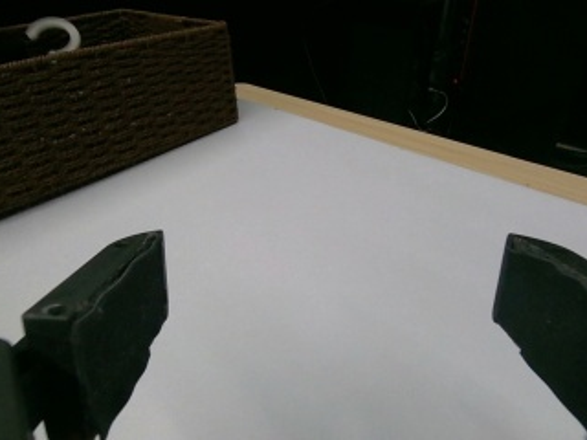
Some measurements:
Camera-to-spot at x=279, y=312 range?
26.8 cm
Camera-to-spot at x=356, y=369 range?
23.1 cm
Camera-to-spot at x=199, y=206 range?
37.6 cm
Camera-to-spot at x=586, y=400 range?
7.1 cm
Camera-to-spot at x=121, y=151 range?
42.7 cm
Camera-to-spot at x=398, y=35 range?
137.0 cm
